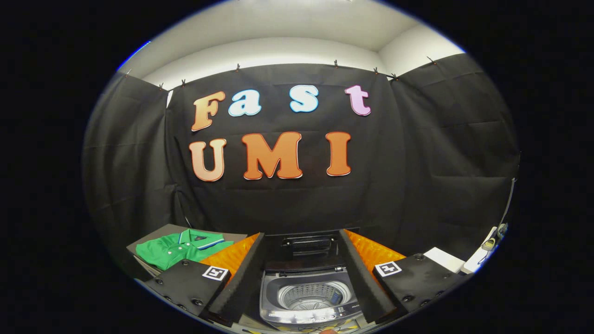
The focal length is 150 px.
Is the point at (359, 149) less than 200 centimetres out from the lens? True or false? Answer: True.
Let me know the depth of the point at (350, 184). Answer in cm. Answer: 99.7 centimetres.
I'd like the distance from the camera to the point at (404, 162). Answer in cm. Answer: 97.2 centimetres.
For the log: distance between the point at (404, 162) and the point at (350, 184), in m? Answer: 0.496 metres.
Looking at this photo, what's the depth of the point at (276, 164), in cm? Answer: 96.6 centimetres.
